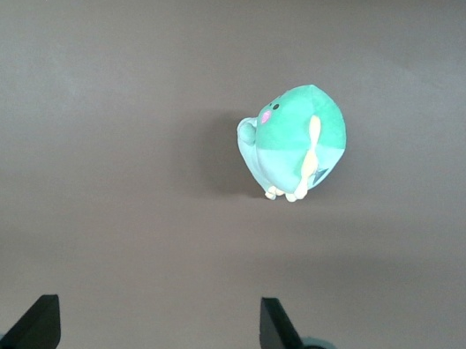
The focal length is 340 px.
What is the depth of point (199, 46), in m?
0.536
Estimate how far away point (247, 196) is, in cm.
56.4
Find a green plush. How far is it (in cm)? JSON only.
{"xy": [292, 144], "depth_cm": 38.3}
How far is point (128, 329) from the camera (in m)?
0.600
